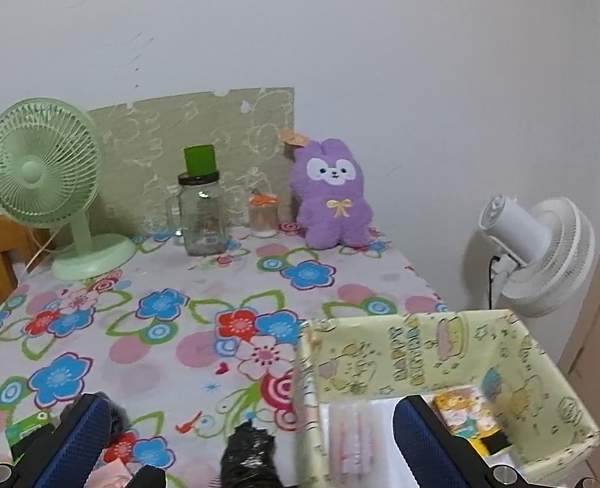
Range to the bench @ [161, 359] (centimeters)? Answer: 36.3
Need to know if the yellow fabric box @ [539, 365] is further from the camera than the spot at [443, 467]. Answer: yes
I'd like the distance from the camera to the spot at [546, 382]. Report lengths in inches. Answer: 8.4
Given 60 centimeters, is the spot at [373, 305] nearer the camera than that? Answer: yes
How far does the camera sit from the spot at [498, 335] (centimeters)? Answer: 28.7
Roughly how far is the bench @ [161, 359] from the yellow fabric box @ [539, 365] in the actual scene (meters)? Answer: 0.376
